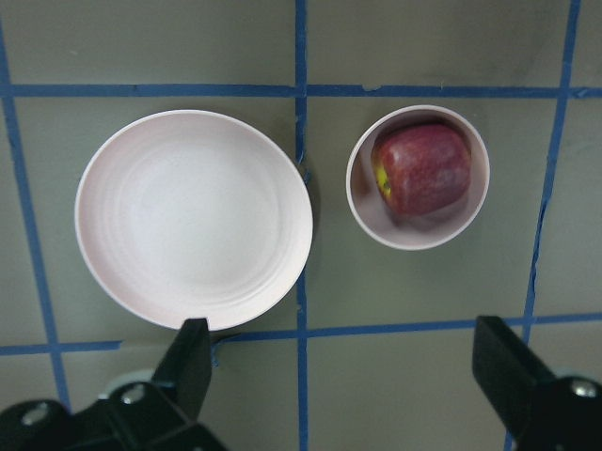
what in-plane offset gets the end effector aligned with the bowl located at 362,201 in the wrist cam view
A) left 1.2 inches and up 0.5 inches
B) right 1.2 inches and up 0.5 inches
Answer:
B) right 1.2 inches and up 0.5 inches
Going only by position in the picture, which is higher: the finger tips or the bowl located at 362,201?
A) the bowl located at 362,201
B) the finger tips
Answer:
A) the bowl located at 362,201
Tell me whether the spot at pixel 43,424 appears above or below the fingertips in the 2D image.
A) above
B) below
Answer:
B) below
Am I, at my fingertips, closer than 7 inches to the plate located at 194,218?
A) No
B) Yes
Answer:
A) No
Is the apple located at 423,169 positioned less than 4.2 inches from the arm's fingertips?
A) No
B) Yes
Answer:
A) No
